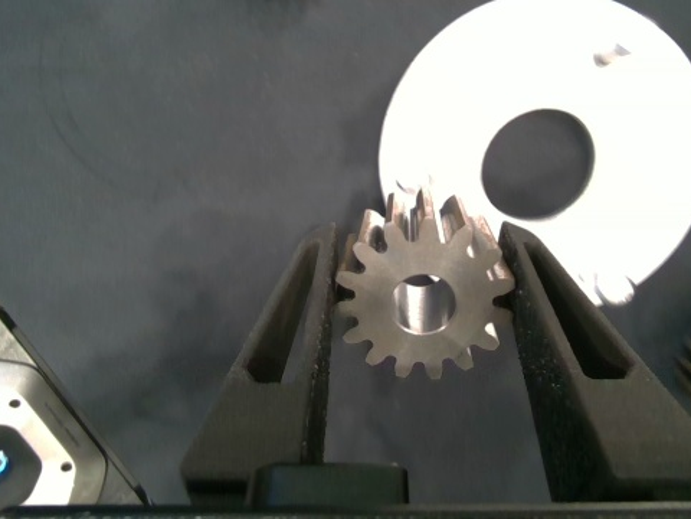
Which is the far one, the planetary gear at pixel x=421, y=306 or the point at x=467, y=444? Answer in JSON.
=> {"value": "point at x=467, y=444"}
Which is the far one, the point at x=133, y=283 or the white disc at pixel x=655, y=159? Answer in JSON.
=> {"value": "point at x=133, y=283"}
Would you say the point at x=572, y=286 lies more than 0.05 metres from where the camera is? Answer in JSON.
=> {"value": true}
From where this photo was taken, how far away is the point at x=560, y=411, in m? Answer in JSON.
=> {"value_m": 0.077}
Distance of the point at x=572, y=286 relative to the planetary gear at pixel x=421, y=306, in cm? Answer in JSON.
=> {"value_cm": 3.6}
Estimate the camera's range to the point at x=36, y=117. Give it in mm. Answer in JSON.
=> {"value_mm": 246}
